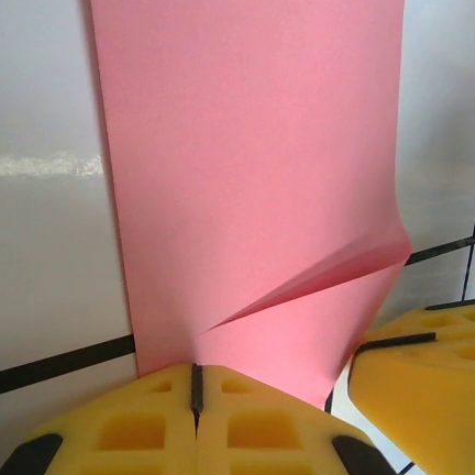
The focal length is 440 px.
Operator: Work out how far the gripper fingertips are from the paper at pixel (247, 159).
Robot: 5.0 cm
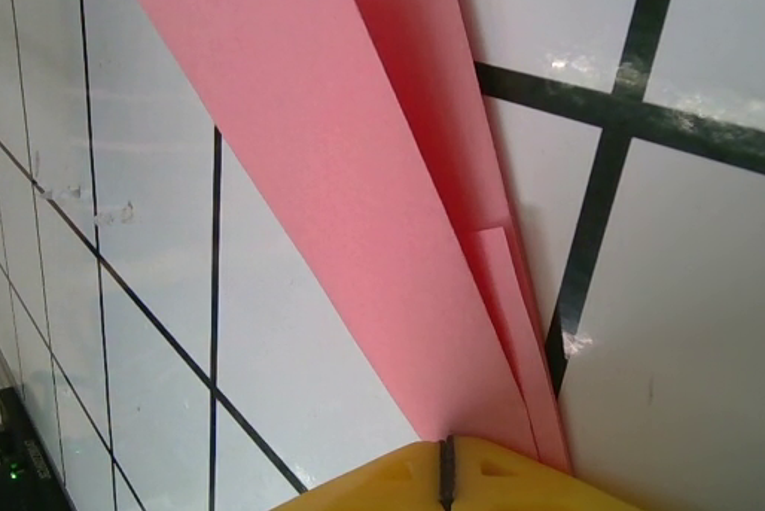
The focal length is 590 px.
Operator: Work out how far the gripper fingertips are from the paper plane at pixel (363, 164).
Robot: 5.0 cm
